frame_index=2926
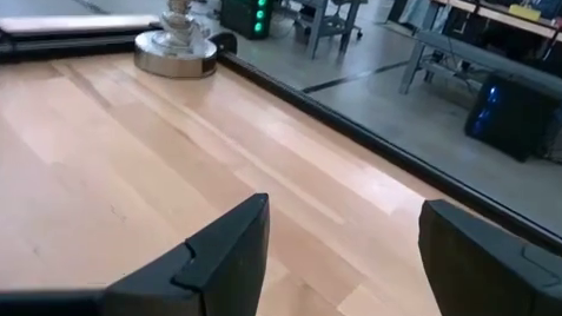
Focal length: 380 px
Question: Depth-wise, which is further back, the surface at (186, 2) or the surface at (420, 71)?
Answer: The surface at (420, 71).

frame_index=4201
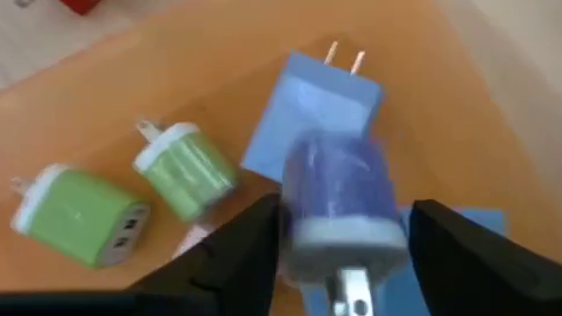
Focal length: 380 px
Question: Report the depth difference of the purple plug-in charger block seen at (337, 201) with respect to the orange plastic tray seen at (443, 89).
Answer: -0.09 metres.

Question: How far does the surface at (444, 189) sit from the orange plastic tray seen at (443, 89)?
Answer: 0.05 metres.

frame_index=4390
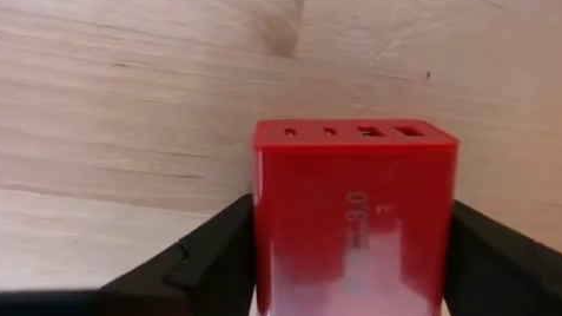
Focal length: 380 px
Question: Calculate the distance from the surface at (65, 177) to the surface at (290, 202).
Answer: 0.05 metres.

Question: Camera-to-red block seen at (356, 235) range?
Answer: 0.08 metres.

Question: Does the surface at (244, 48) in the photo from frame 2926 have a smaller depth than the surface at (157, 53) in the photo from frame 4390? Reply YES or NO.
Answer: NO.

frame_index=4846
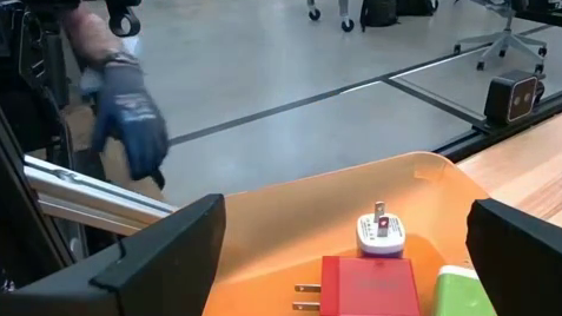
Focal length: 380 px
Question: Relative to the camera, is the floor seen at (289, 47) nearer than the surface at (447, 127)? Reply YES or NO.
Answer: NO.

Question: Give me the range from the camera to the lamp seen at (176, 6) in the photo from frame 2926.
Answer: 0.59 metres.

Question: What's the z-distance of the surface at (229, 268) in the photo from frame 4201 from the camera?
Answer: 0.07 metres.

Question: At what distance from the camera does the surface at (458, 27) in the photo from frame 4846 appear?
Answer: 3.41 metres.

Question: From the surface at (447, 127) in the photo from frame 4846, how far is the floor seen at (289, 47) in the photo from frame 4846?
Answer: 1.71 metres.

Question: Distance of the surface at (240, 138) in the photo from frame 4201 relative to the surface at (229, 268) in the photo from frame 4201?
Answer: 0.13 metres.

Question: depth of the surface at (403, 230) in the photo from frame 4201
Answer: 0.09 metres.

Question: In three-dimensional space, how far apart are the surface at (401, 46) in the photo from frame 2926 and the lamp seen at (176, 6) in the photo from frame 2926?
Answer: 4.36 metres.

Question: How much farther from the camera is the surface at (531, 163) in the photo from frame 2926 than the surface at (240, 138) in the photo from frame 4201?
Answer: 2.36 metres.

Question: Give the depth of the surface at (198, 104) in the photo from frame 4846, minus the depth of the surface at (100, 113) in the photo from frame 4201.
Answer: 2.29 metres.

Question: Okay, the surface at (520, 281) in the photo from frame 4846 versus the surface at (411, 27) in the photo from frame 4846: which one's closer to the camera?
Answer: The surface at (520, 281) in the photo from frame 4846.

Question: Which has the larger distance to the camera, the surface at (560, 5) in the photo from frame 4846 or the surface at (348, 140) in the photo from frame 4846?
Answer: The surface at (348, 140) in the photo from frame 4846.

